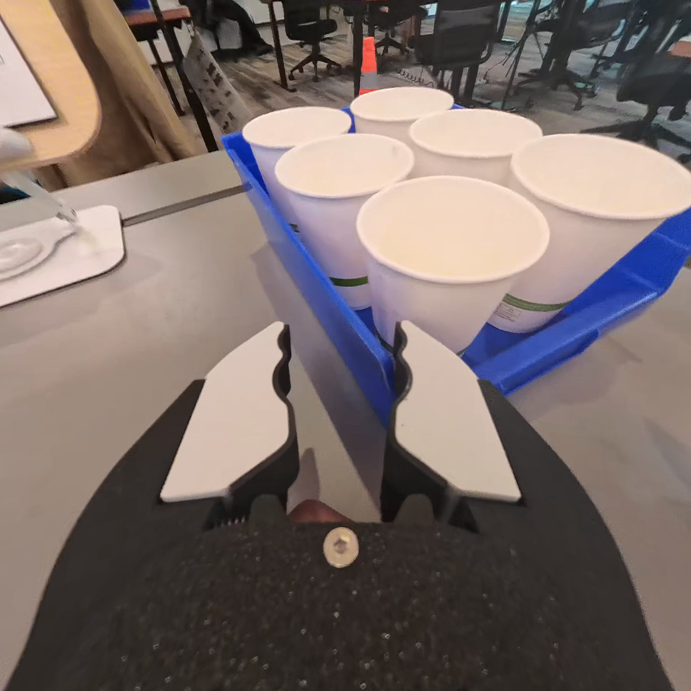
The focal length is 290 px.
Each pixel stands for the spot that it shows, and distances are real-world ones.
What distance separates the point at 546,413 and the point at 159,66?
445.7 cm

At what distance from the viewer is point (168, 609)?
42mm

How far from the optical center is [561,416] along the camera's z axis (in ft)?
0.636

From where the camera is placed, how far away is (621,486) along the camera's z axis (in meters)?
0.167

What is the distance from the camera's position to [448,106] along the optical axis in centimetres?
24.3

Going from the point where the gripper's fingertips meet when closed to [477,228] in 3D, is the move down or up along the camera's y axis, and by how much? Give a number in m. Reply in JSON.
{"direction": "up", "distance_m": 0.054}

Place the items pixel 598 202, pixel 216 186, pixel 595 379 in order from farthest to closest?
1. pixel 216 186
2. pixel 595 379
3. pixel 598 202

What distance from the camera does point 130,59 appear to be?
1120 millimetres

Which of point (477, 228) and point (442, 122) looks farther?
point (442, 122)

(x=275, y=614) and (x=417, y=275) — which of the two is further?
(x=417, y=275)

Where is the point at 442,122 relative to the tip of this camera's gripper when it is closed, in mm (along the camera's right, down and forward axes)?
(73, -156, 71)

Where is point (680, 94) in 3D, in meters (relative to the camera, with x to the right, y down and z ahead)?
(1.766, -1.324, 1.527)

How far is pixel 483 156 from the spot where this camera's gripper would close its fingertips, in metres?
0.143

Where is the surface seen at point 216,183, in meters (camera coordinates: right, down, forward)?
(-0.194, -0.243, 0.436)

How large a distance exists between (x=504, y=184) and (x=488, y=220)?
63 millimetres

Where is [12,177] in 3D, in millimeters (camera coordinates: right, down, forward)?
(-290, -146, 252)

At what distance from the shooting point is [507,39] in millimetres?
4110

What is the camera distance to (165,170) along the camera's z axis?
0.476m

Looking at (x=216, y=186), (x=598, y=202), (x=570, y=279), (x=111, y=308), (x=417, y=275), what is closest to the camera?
(x=417, y=275)

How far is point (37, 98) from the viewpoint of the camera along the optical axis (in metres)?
0.216

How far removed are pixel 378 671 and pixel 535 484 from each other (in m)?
0.046

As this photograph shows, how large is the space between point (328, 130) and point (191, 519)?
0.890 ft

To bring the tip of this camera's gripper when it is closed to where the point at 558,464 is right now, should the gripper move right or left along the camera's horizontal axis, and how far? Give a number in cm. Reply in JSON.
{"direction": "right", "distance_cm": 5.0}

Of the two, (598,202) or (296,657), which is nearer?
(296,657)

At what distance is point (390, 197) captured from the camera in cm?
15.8

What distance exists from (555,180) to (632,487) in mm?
181

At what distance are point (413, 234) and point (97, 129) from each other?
28.2 cm
